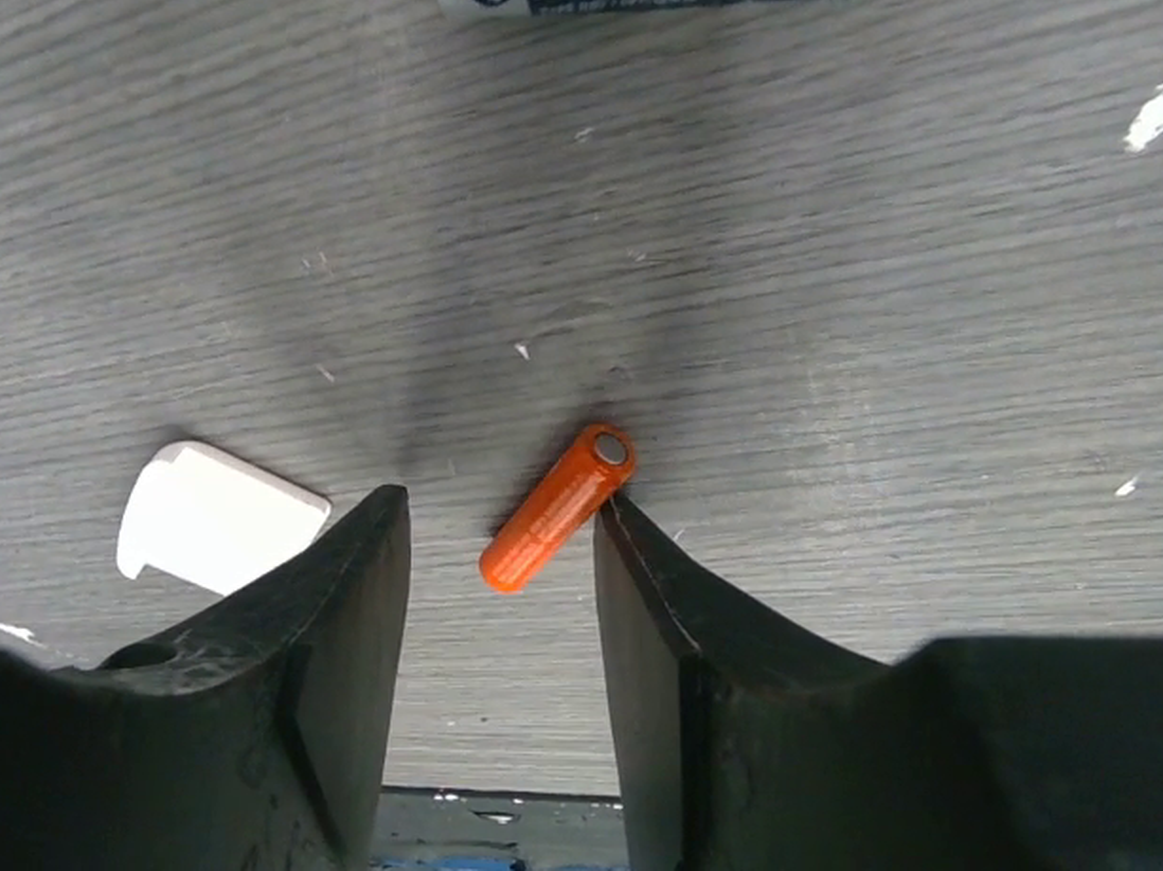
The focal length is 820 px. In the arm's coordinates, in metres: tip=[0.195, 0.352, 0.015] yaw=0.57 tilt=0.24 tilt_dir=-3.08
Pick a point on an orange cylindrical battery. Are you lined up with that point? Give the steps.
Orange cylindrical battery: at (593, 468)
Where the gripper would land: (501, 511)
Gap right in the picture ≈ 0.015 m
Gap up in the picture ≈ 0.016 m
Picture right, in the arm's axes = (cos(yaw), sin(yaw)) = (cos(0.57), sin(0.57)) = (0.842, 0.540)
Picture up, in the arm's axes = (-sin(yaw), cos(yaw)) = (-0.540, 0.842)
Move = gap right · picture right + gap up · picture up = 0.015 · (0.842, 0.540) + 0.016 · (-0.540, 0.842) = (0.004, 0.022) m
Goal = tip + move = (0.195, 0.352) + (0.004, 0.022) = (0.199, 0.374) m
Length of the move = √(0.004² + 0.022²) = 0.022 m
Lined up (within 0.02 m)? 0.022 ≥ 0.02, so no
